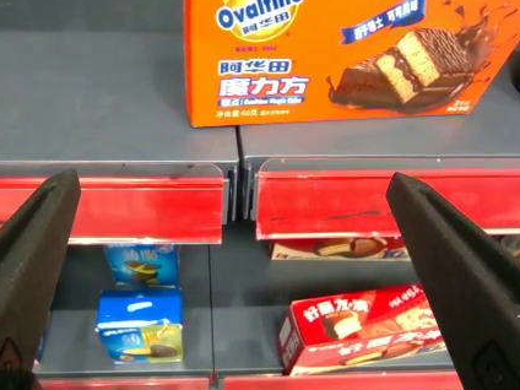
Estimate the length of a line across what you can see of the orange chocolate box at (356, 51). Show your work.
Real size ≈ 17.5 cm
Opposite edges: (185, 51), (510, 51)
Apparent size = 510 − 185 = 325 px
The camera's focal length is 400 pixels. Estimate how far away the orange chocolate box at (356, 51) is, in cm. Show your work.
Distance = focal length × real size / apparent size = 400 × 17.5 / 325 = 21.5 cm
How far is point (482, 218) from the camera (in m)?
0.23
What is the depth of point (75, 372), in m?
0.53
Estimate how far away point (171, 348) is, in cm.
50.5
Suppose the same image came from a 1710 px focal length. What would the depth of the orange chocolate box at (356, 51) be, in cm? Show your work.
Distance = focal length × real size / apparent size = 1710 × 17.5 / 325 = 92.1 cm
